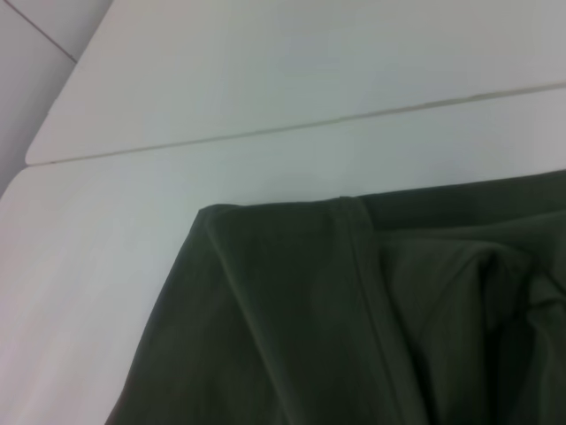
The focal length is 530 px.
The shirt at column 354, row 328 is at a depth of 23 cm.
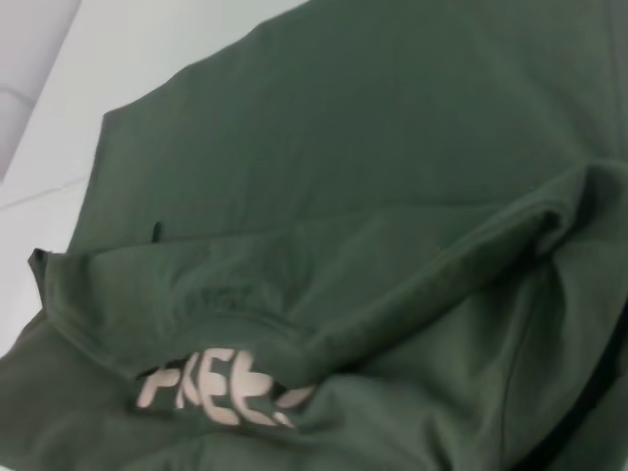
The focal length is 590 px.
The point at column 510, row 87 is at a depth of 33 cm.
